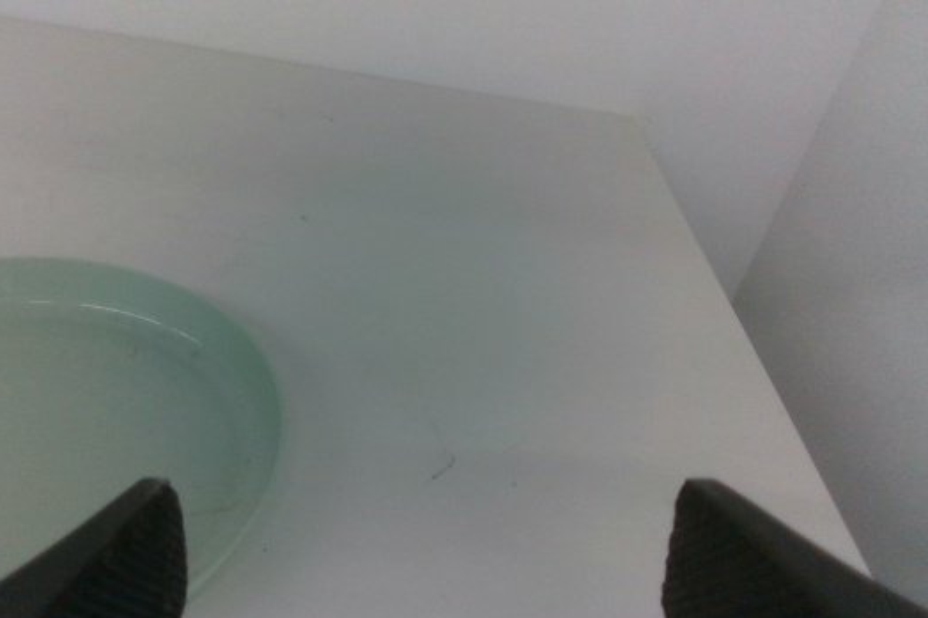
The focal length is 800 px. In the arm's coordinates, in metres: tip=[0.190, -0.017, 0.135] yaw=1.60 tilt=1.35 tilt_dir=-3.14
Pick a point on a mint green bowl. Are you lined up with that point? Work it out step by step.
Mint green bowl: at (18, 425)
Where the gripper would land if lowered straight down: below the image
Error right in the image ≈ -0.127 m
Error up in the image ≈ 0.137 m
Image right, in the arm's axes = (cos(yaw), sin(yaw)) = (cos(1.60), sin(1.60)) = (-0.029, 1.000)
Image up, in the arm's axes = (-sin(yaw), cos(yaw)) = (-1.000, -0.029)
Move = error right × image right + error up × image up = -0.127 × (-0.029, 1.000) + 0.137 × (-1.000, -0.029) = (-0.133, -0.131) m
New position = tip + move = (0.190, -0.017) + (-0.133, -0.131) = (0.057, -0.148) m
Distance to move = √((-0.133)² + (-0.131)²) = 0.187 m
Lined up (within 0.02 m)? 0.187 ≥ 0.02, so no
